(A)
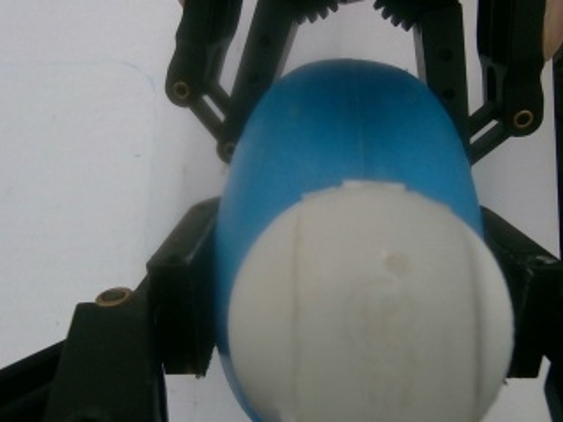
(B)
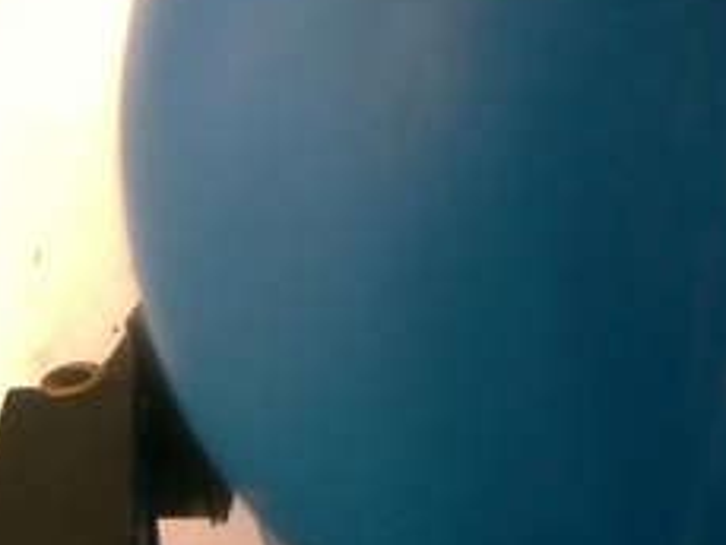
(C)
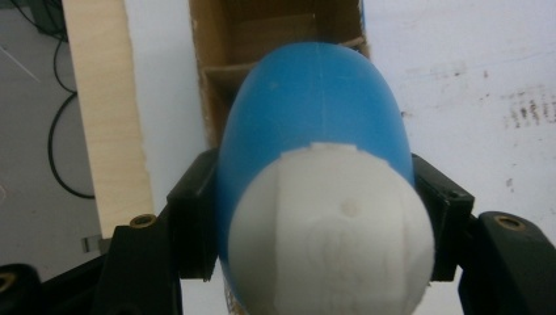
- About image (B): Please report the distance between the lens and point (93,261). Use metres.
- 0.207 metres.
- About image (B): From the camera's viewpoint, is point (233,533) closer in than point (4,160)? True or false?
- True.
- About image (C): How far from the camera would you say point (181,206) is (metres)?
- 0.073 metres.
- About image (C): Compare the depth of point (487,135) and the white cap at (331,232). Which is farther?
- Point (487,135).
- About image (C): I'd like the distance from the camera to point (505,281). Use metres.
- 0.056 metres.
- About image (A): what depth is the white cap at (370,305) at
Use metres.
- 0.056 metres.
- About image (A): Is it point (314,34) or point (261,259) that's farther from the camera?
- Point (314,34).
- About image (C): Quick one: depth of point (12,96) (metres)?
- 1.066 metres.
